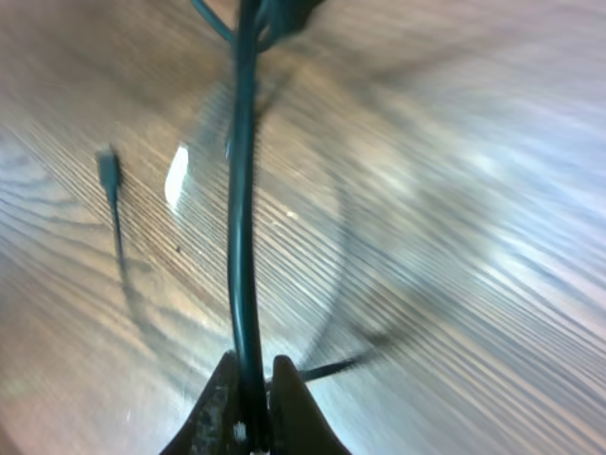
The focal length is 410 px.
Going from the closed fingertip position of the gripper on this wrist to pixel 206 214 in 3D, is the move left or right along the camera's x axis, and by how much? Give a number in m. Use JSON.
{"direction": "left", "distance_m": 0.050}

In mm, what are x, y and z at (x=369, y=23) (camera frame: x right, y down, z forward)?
(34, -106, 215)

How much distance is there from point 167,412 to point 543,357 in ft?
0.678

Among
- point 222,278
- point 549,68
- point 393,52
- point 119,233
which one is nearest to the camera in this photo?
point 549,68

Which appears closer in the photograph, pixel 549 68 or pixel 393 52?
pixel 549 68

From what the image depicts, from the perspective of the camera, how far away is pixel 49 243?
282mm

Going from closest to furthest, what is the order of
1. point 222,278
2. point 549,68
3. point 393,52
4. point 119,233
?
point 549,68, point 393,52, point 222,278, point 119,233

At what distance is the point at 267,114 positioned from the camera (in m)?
0.232

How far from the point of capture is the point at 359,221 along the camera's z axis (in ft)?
0.704

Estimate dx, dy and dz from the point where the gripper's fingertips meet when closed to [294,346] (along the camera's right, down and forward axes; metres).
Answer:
(0.004, 0.030, 0.129)

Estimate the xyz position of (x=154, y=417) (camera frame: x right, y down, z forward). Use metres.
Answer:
(-0.094, 0.120, 0.250)

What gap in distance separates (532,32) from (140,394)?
0.292 metres

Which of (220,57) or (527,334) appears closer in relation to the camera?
(527,334)

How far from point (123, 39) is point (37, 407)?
0.884 feet

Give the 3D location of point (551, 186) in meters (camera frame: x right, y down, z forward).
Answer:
(0.109, -0.018, 0.190)

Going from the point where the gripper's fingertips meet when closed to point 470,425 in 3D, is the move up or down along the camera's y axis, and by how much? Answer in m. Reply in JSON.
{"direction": "down", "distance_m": 0.058}

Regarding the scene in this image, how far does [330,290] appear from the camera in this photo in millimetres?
218

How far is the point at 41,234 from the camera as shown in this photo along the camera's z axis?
11.21 inches

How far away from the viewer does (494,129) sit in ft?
0.646

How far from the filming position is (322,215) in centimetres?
22.1

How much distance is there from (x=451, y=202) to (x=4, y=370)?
337 mm

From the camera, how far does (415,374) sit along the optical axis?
0.205m

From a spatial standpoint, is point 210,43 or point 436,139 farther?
point 210,43

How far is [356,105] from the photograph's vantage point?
216 mm

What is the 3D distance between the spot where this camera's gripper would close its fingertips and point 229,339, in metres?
0.149

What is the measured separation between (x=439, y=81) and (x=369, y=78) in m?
0.034

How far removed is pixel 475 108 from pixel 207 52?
0.155 m
